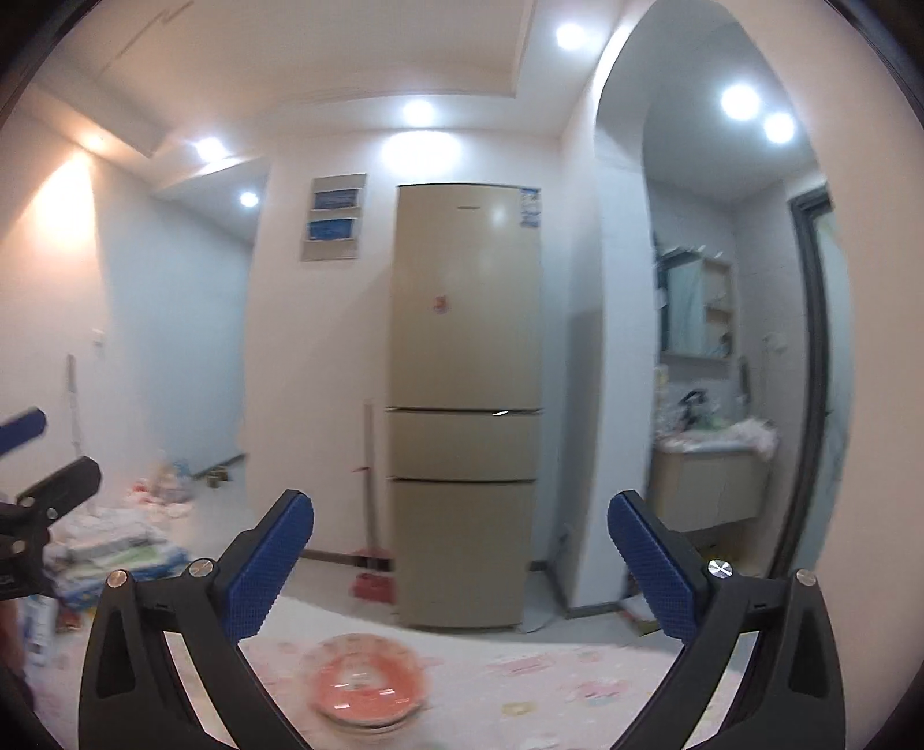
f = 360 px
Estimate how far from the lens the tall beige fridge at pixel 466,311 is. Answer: 116.8 centimetres from the camera.
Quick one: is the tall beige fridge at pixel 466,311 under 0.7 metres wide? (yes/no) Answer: yes
